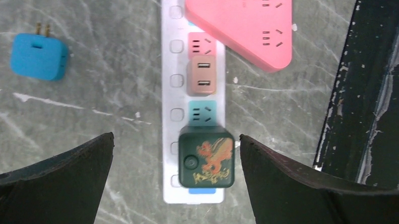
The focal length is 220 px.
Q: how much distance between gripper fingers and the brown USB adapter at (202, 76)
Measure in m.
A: 0.094m
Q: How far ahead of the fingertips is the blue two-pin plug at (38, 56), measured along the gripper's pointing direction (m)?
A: 0.154m
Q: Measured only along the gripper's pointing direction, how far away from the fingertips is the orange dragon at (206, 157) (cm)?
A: 2.0cm
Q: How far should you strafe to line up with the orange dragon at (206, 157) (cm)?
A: Right: 2.7cm
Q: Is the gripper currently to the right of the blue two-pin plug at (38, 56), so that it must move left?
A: Yes
